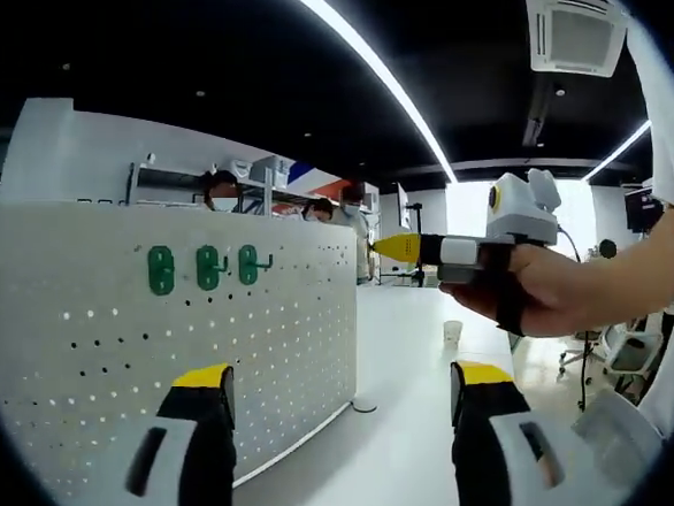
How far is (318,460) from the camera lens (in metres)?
0.28

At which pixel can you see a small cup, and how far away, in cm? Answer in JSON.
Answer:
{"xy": [452, 331], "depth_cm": 69.8}

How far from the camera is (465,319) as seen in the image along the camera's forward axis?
98.0 cm

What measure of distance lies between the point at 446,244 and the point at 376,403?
0.42 metres

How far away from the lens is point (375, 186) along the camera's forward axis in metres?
5.44

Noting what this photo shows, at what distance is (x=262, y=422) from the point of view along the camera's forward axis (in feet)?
0.86

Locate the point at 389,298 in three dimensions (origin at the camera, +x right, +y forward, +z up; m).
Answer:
(0.345, 1.564, -0.300)

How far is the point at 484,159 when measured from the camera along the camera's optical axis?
13.097ft

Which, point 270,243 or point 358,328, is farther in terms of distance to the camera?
point 358,328

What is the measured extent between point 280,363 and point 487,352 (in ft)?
2.16

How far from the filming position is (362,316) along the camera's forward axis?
1.14 m

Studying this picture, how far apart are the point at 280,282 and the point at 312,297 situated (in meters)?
0.07

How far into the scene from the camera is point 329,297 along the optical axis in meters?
0.39

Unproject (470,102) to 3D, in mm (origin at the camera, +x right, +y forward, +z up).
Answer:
(1768, 2408, 1990)

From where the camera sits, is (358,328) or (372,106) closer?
(358,328)

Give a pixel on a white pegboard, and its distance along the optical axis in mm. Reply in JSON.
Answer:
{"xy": [142, 329], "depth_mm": 157}

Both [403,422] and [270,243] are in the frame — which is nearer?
[270,243]

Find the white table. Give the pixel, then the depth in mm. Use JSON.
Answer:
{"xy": [411, 421], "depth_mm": 371}

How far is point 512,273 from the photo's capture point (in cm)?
17.0

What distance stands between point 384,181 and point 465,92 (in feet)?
10.74
